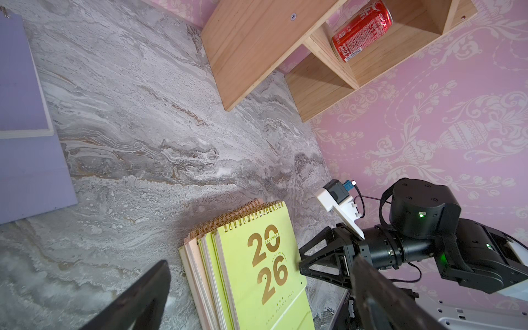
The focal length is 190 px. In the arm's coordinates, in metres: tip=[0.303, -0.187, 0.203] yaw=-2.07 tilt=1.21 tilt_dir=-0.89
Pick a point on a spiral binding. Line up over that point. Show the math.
Spiral binding: pixel (250, 216)
Where the gripper would land: (143, 280)
Offset right in the picture ≈ 0.097 m
Offset up in the picture ≈ 0.075 m
Picture right, in the arm's axes = (cos(yaw), sin(yaw)) = (cos(-2.07), sin(-2.07)) = (-0.479, -0.878)
Picture up, in the arm's axes = (-sin(yaw), cos(yaw)) = (0.878, -0.479)
Move = offset right × picture right + offset up × picture up = 0.097 × (-0.479, -0.878) + 0.075 × (0.878, -0.479) = (0.019, -0.121) m
Goal = tip + move = (0.303, -0.187) + (0.019, -0.121) = (0.322, -0.308) m
Length of the move = √(0.019² + (-0.121)²) = 0.122 m
Lined up before the move (within 0.02 m)? 0.122 ≥ 0.02, so no
